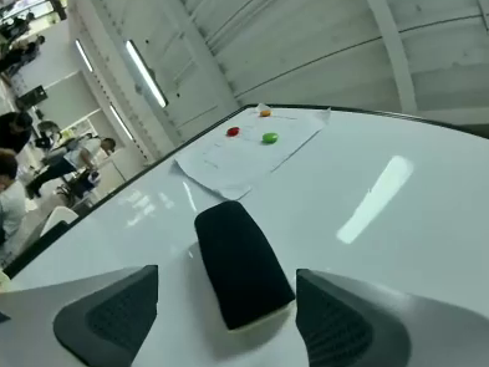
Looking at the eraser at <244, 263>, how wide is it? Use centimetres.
5.4 centimetres.
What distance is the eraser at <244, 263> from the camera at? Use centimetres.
12.9 centimetres.
